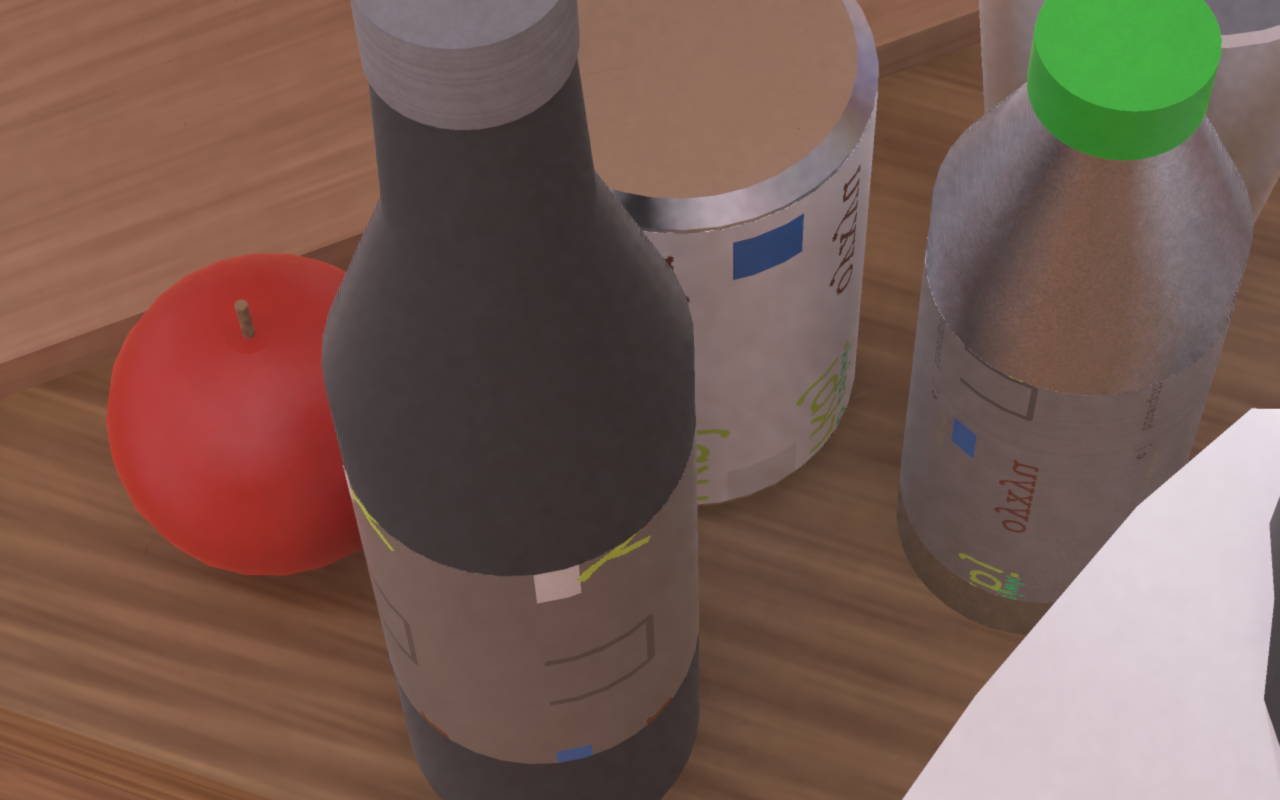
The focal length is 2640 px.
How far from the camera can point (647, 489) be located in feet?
1.39

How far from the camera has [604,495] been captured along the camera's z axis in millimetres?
415

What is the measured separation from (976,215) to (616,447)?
0.09m

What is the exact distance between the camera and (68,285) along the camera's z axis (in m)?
0.58

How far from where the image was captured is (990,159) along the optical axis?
453 mm

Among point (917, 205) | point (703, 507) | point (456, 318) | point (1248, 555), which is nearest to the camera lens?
point (1248, 555)

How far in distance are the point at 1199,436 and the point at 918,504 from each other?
7.6cm

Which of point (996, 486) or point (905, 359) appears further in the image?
point (905, 359)

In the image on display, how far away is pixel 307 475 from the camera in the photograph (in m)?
0.52

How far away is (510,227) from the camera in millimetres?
372

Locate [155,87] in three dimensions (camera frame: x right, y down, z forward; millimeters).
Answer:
(-112, -72, 613)

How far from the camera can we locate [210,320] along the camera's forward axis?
0.52 m

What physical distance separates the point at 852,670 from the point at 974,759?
1.211 ft

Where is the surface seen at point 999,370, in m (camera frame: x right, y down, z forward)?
(0.064, -0.005, 0.470)

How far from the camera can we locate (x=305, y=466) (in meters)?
0.52

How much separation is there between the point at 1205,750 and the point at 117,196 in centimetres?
45.4

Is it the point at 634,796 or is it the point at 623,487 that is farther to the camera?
the point at 634,796

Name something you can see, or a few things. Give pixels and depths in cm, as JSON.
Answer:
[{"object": "bottle", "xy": [516, 419], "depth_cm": 39.8}]
